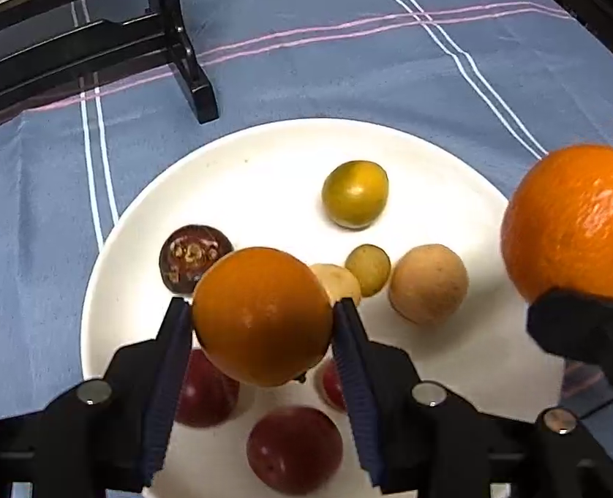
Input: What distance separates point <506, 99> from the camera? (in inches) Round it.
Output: Close to 13 in.
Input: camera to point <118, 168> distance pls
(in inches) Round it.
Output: Somewhere near 12 in.
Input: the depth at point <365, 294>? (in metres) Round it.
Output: About 0.24 m from the camera.
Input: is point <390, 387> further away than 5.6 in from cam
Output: no
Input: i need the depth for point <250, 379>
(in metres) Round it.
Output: Its depth is about 0.11 m.
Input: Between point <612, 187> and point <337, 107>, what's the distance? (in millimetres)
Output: The distance is about 257 mm.
